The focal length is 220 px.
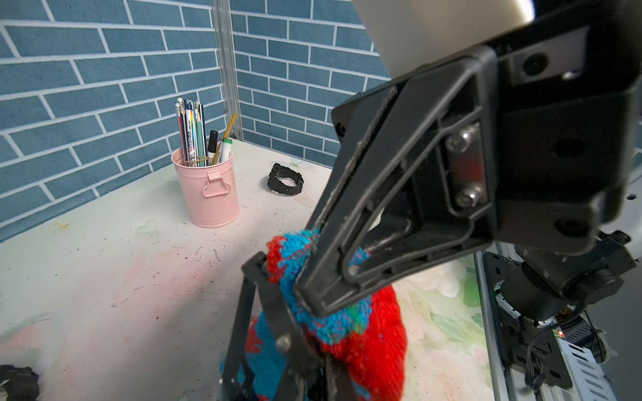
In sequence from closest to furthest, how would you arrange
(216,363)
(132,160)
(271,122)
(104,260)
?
(216,363) → (104,260) → (132,160) → (271,122)

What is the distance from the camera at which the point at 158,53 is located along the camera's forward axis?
498 millimetres

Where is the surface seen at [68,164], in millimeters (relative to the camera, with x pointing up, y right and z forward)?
(90, -457, 419)

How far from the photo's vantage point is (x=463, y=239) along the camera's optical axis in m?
0.086

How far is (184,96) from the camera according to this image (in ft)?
1.907

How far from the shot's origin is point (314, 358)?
0.248 feet

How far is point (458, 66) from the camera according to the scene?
2.69 inches

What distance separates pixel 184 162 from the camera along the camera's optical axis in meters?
0.388

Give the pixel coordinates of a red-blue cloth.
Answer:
[367, 333]

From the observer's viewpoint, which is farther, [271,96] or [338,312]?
[271,96]

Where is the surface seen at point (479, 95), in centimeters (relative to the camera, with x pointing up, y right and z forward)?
(3.4, 5.1, 6.9)

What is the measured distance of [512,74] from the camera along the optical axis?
0.232 ft

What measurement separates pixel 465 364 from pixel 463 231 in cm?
29.1

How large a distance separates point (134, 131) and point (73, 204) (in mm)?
179

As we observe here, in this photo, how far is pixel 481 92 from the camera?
0.225 feet

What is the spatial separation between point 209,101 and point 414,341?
0.731 m

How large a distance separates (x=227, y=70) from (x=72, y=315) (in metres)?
0.639

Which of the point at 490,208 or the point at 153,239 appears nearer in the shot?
the point at 490,208
